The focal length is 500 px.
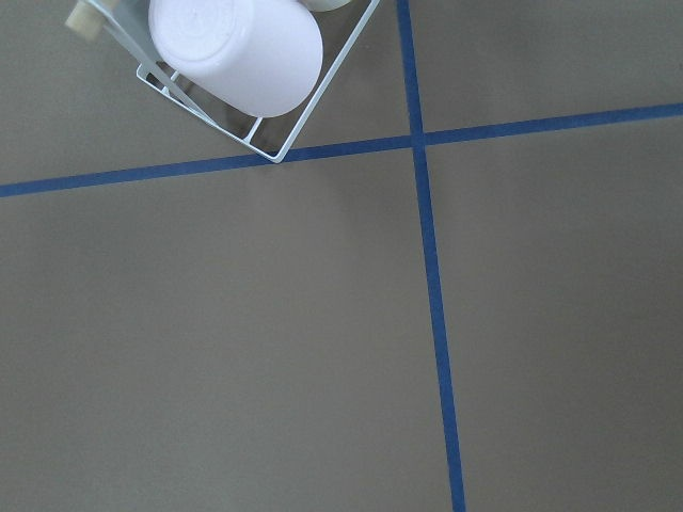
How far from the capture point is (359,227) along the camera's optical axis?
0.39 meters

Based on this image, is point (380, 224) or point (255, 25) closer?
point (255, 25)

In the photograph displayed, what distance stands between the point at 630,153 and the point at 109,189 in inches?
16.14

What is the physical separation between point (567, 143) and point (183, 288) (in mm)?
321

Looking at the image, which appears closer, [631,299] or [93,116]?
[631,299]

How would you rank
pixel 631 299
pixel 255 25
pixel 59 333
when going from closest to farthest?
pixel 255 25 < pixel 631 299 < pixel 59 333

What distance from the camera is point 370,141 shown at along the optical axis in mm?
390

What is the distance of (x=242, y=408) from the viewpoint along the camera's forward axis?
0.39 metres

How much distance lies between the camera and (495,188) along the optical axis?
38.4 cm

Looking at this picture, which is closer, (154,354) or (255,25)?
(255,25)

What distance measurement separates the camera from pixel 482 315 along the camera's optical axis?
1.252 ft

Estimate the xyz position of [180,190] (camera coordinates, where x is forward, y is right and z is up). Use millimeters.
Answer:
(399, -129, 55)

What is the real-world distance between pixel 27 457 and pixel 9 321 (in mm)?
111

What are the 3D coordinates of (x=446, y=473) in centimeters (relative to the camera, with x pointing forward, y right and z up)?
(38.0, 8.0, -16.4)

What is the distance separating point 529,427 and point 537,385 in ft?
0.10

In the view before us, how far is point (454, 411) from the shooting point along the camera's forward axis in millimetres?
381

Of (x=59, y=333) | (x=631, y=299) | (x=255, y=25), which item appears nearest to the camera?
(x=255, y=25)

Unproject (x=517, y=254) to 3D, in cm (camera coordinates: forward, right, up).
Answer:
(38.1, 13.4, 0.3)

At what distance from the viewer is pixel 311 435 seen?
387 millimetres

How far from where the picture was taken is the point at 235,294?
39.4 cm

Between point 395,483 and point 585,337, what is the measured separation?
183 millimetres

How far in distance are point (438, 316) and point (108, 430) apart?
0.911 ft

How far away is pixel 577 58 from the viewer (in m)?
0.38
